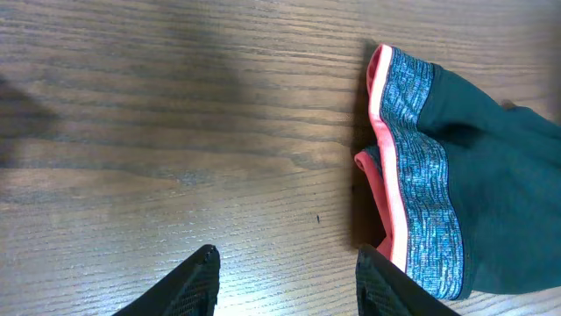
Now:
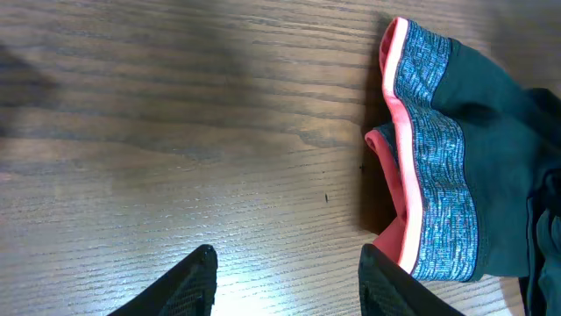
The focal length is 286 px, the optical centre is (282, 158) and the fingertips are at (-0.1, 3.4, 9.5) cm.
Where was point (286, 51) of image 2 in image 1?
[276, 78]
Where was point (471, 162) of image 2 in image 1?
[455, 182]
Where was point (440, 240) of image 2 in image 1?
[426, 259]
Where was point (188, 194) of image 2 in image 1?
[183, 218]
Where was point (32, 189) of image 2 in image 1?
[30, 217]
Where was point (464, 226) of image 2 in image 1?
[449, 245]
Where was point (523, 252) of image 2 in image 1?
[510, 270]
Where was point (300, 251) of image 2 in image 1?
[293, 272]
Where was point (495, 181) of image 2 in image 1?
[480, 199]
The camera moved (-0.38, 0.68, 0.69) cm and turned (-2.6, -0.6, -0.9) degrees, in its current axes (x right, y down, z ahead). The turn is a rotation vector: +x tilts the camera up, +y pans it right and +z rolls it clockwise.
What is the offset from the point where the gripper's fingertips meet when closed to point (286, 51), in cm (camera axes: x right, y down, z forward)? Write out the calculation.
In image 1: (276, 78)
Lens distortion: small
Without the rotation = (276, 78) rotated by (2.6, 0.6, 0.9) degrees = (280, 64)
Parallax in y = 64 − 51 = 13 px
Pixels from centre = 64 − 158 = -94 px
Depth = (focal length × move down − pixels from centre × move ahead) ÷ parallax = (286 × 0.68 − (-94) × 0.69) ÷ 13 = (194.48 − (-64.86)) ÷ 13 = 259.34 ÷ 13 = 19.9 cm
Right of the camera = (x − centre x) × depth ÷ focal length = (286 − 282) × 19.9 ÷ 286 = 0.3 cm
Down from the camera = (y − centre y) × depth ÷ focal length = (51 − 158) × 19.9 ÷ 286 = -7.4 cm
Offset = (right, down, depth) − fingertips = (0.3, -7.4, 19.9) − (-0.1, 3.4, 9.5) = (0.4, -10.8, 10.4) cm
Would closing now pinch that exact spot? no
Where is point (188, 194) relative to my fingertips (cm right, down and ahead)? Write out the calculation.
In image 1: (183, 218)
Lens distortion: small
Without the rotation = (183, 218) rotated by (2.6, 0.6, 0.9) degrees = (186, 203)
Parallax in y = 203 − 194 = 9 px, too small to triangulate
Depth by eye ≈ 17.7 cm
Right of the camera = (x − centre x) × depth ÷ focal length = (188 − 282) × 17.7 ÷ 286 = -5.8 cm
Down from the camera = (y − centre y) × depth ÷ focal length = (194 − 158) × 17.7 ÷ 286 = 2.2 cm
Offset = (right, down, depth) − fingertips = (-5.8, 2.2, 17.7) − (-0.1, 3.4, 9.5) = (-5.7, -1.2, 8.2) cm
Would closing now pinch that exact spot? no
